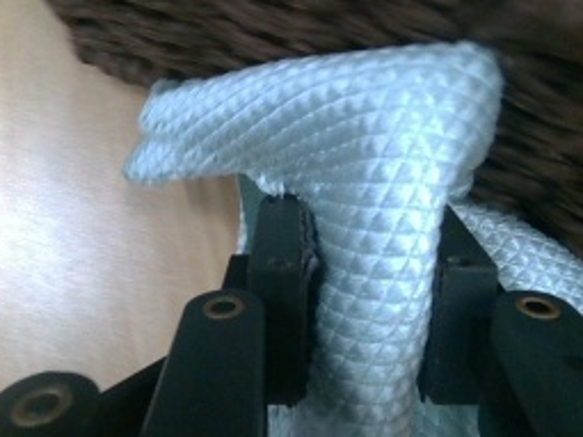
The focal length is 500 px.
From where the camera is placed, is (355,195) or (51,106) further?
(51,106)

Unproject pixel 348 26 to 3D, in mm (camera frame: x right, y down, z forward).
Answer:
(8, -26, 67)

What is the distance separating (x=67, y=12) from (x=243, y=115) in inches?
2.40

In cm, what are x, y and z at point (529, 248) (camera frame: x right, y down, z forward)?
(4.6, 0.6, 9.5)

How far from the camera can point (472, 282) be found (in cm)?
7.3

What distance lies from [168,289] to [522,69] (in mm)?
93

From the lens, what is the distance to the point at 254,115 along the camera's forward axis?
8.0cm

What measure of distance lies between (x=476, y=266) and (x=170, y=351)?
0.044 metres

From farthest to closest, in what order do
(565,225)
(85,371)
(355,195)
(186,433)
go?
1. (85,371)
2. (565,225)
3. (355,195)
4. (186,433)

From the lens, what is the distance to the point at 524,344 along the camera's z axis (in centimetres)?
6.2

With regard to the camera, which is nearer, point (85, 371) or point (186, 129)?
point (186, 129)

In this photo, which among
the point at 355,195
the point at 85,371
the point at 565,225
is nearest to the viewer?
the point at 355,195

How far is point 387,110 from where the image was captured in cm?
6.8

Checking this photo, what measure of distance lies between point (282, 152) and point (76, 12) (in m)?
0.066

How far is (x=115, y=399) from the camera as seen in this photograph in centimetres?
6.3

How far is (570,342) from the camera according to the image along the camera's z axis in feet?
0.203

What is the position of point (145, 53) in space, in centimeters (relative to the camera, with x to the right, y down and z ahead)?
(-2.9, -3.3, 10.0)

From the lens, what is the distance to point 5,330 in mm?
125

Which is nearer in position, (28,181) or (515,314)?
(515,314)

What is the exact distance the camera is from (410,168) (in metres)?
0.070

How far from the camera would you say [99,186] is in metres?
0.132

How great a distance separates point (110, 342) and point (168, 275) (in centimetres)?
2.1

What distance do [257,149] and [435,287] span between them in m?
0.036
